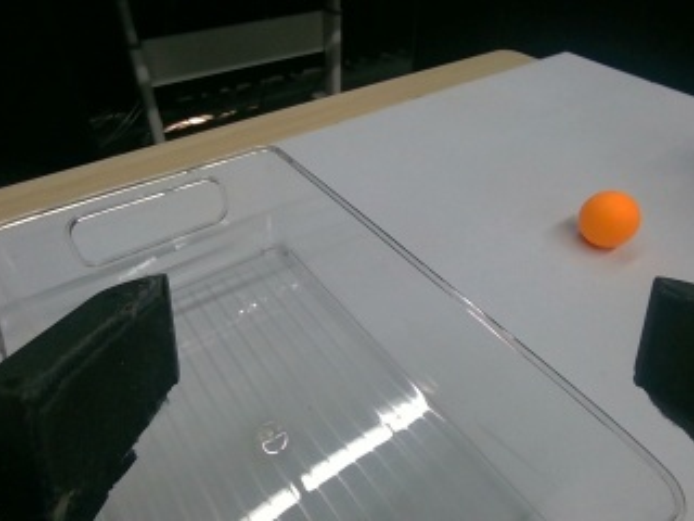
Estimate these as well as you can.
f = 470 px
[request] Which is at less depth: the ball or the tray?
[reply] The tray
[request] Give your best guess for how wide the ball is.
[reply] Approximately 4.4 cm
